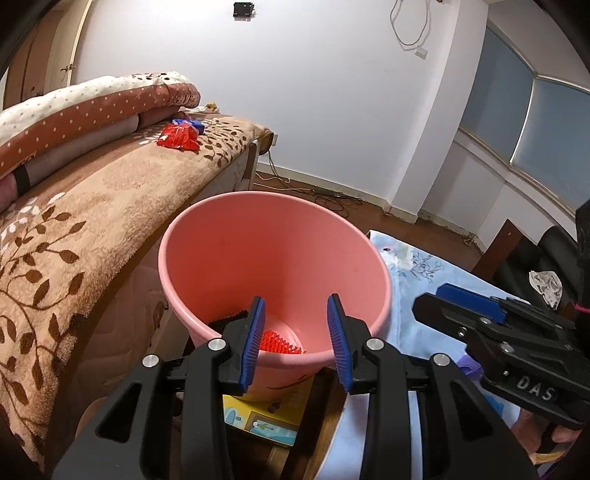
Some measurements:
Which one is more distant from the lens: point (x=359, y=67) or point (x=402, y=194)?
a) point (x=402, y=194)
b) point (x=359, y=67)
a
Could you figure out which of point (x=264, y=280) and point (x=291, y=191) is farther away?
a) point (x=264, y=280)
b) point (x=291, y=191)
b
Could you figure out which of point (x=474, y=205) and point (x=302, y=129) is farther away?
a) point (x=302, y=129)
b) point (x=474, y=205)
b
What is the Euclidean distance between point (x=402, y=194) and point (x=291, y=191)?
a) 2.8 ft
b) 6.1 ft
a
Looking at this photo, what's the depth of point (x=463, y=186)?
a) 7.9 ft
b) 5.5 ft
b
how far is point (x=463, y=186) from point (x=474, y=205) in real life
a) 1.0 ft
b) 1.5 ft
a
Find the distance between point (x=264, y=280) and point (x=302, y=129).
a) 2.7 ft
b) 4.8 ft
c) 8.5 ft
b
